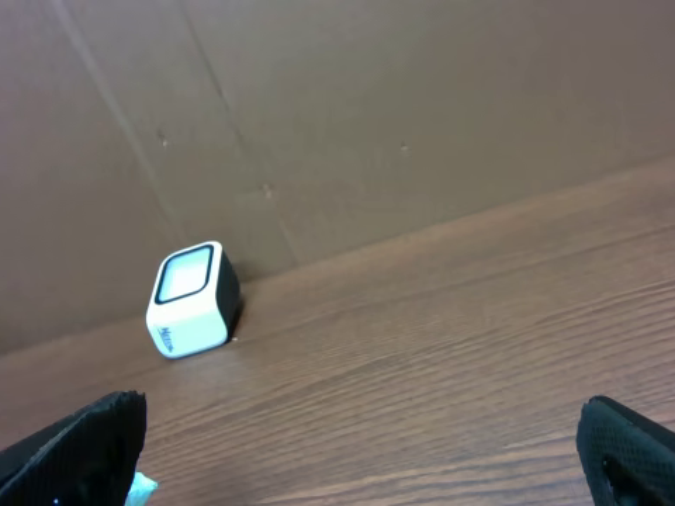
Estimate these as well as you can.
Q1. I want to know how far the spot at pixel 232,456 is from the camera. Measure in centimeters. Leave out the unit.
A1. 36.8

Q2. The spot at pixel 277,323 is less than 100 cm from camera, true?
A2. yep

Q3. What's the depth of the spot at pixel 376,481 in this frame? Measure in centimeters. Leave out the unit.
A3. 29.8

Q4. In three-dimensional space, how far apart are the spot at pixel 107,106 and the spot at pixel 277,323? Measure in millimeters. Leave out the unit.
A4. 351

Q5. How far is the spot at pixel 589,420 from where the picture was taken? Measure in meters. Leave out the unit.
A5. 0.088

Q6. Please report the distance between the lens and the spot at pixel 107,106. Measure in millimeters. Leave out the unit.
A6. 587

